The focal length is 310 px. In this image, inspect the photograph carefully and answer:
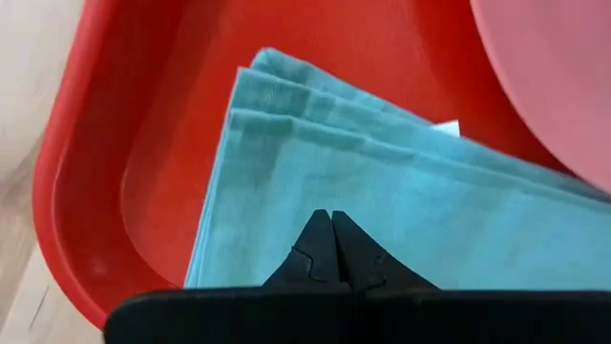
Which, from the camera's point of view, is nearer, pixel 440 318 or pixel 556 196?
pixel 440 318

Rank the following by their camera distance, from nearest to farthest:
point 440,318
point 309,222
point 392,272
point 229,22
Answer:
point 440,318, point 392,272, point 309,222, point 229,22

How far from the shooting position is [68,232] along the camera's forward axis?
11.7cm

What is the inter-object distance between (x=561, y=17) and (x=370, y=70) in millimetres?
70

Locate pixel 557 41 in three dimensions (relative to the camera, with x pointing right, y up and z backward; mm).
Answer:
(92, 49, -112)

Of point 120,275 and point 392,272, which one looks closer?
point 392,272

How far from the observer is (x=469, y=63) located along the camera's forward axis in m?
0.123

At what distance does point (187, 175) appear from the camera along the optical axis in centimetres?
13.0

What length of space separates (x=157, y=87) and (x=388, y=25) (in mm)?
92

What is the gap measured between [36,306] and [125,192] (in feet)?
0.244

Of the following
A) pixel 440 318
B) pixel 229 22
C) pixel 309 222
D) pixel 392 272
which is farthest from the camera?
pixel 229 22

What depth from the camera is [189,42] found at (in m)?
0.116

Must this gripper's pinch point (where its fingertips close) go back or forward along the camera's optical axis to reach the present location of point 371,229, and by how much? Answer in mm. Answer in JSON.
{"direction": "forward", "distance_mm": 21}

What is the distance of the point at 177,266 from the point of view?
14.1 cm

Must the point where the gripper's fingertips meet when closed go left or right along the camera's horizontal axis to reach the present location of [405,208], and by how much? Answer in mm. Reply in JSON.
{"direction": "right", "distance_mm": 31}

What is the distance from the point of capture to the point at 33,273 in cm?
13.9

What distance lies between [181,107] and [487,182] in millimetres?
129

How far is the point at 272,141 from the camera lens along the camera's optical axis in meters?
0.120

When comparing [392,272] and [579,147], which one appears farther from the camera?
[579,147]

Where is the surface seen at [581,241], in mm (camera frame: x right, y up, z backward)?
(121, -29, -135)

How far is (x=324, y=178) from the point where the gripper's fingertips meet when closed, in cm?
2.4

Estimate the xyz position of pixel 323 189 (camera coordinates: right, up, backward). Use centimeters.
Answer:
(0.6, -0.6, -12.6)

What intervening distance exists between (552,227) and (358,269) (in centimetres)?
11.5

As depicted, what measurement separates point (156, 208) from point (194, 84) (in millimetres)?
56

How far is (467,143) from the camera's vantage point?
12.4cm

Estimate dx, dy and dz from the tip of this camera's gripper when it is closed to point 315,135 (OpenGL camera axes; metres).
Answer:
(-0.007, 0.034, -0.011)

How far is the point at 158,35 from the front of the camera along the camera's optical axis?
111mm
